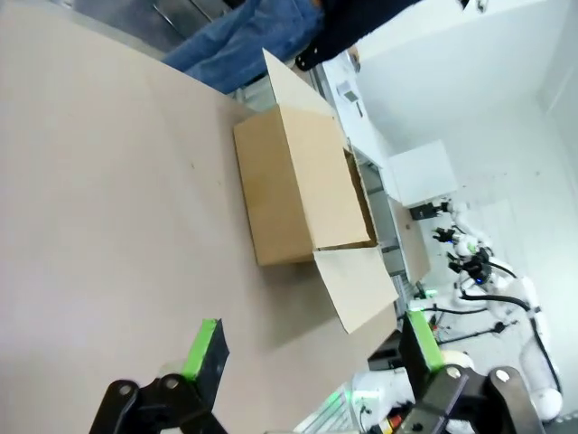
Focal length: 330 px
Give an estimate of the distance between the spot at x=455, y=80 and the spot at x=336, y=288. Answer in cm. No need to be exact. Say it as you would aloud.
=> Two hundred forty-eight centimetres
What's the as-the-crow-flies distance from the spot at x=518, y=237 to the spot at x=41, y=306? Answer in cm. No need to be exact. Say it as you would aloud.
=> Three hundred thirty-five centimetres
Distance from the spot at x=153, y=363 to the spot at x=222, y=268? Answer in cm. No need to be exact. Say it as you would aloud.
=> Seventeen centimetres
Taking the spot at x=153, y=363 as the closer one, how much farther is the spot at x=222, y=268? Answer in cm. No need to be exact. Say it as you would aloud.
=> Fourteen centimetres
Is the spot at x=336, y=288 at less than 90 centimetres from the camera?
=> Yes
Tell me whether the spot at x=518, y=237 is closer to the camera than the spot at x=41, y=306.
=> No
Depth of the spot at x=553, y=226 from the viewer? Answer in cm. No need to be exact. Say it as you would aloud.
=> Two hundred thirty-nine centimetres
